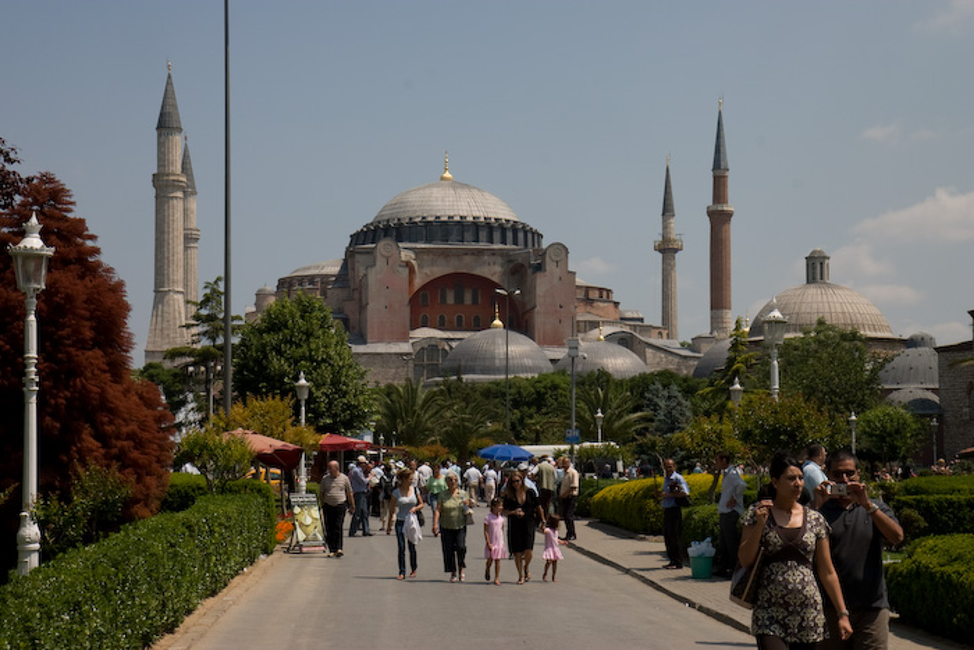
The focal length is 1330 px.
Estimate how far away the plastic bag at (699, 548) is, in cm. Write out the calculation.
Endpoints: (687, 549), (715, 549)
Actual span: about 28.4 cm
Apparent span = 715 - 687 = 28 px
Distance = focal length * actual span / apparent span = 1330 * 28.4 / 28 = 1349.0 cm
